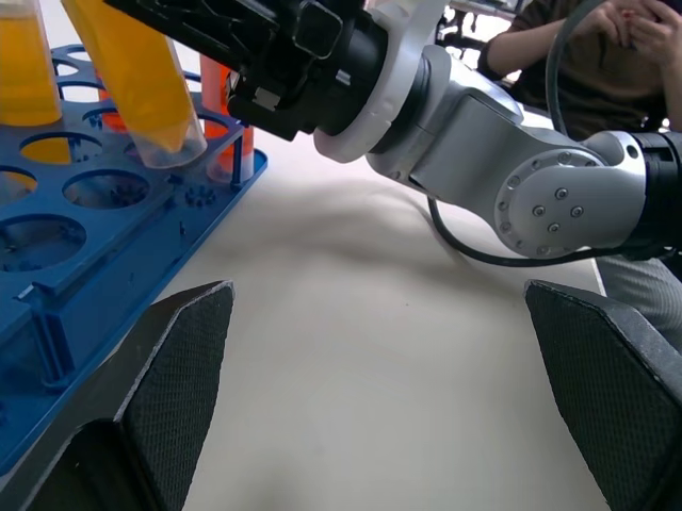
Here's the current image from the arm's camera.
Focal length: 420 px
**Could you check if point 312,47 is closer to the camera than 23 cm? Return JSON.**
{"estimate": true}

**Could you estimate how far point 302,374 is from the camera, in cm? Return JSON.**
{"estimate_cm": 16.4}

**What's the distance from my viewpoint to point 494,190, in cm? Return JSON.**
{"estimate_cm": 19.6}

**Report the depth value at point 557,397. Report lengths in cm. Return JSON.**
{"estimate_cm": 8.7}

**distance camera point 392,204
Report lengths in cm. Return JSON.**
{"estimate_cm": 27.9}

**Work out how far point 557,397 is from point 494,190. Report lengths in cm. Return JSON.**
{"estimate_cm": 12.8}

